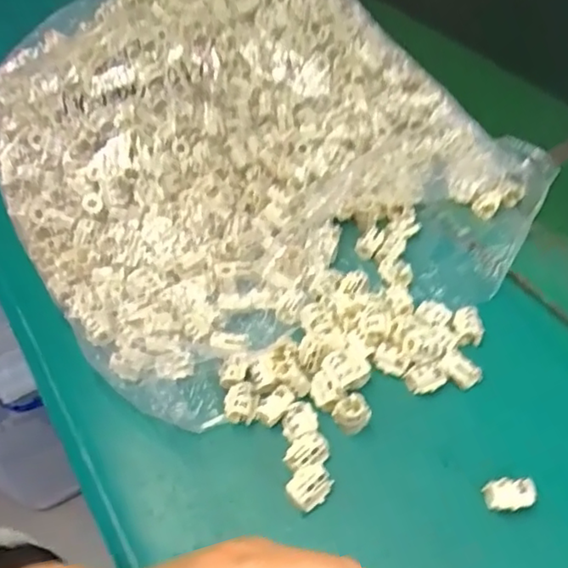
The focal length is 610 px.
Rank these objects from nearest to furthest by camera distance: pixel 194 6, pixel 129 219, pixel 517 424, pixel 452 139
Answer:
pixel 517 424
pixel 129 219
pixel 452 139
pixel 194 6

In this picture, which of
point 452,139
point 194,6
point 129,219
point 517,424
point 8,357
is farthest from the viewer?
point 8,357

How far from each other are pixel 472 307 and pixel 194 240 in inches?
7.73

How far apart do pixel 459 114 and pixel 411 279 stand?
157 mm

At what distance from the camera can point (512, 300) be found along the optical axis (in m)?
0.397

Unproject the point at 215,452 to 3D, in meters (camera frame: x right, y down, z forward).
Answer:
(-0.039, 0.098, 0.351)

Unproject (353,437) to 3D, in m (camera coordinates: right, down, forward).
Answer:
(0.041, 0.089, 0.345)

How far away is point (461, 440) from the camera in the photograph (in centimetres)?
33.8

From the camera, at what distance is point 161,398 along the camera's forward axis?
1.229 feet

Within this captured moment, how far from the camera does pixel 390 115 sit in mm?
496

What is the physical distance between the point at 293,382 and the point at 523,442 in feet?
0.448

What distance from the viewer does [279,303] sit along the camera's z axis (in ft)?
1.330

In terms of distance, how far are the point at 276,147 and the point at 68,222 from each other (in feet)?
0.535

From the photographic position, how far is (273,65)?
0.518 metres

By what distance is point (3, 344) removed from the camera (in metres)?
0.906

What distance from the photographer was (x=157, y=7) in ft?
1.778

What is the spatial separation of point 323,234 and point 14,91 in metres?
0.308

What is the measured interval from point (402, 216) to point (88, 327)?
23.5 cm

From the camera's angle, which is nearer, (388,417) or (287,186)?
(388,417)

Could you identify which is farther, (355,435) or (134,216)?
(134,216)

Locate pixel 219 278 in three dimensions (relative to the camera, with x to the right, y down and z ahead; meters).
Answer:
(-0.043, -0.003, 0.425)

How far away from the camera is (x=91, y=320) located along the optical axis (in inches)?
15.97

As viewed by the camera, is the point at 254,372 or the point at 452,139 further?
the point at 452,139
